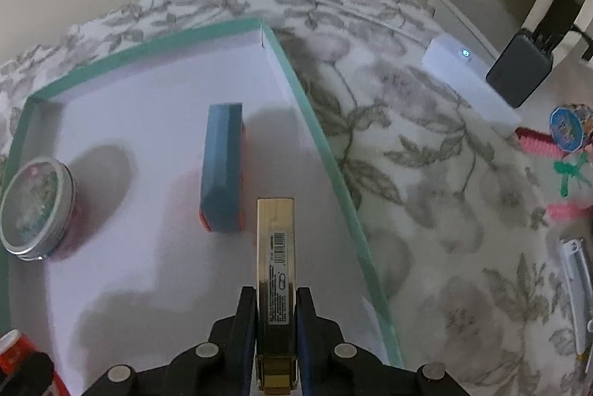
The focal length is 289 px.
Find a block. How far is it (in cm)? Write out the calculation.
Position in the image: (223, 165)
Opposite edges: (202, 167), (241, 168)
Apparent size = √((241 − 202)² + (168 − 167)²) = 39 px
Actual size ≈ 1.9 cm
Distance = focal length × actual size / apparent size = 289 × 1.9 / 39 = 14.1 cm
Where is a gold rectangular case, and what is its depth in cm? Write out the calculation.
Position in the image: (277, 265)
Opposite edges: (258, 296), (295, 296)
Apparent size = 295 − 258 = 37 px
Actual size ≈ 1.4 cm
Distance = focal length × actual size / apparent size = 289 × 1.4 / 37 = 10.9 cm
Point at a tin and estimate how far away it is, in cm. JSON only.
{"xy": [34, 212], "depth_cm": 13.9}
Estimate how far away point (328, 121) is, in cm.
19.6
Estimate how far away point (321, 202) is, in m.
0.171
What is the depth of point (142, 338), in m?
0.142
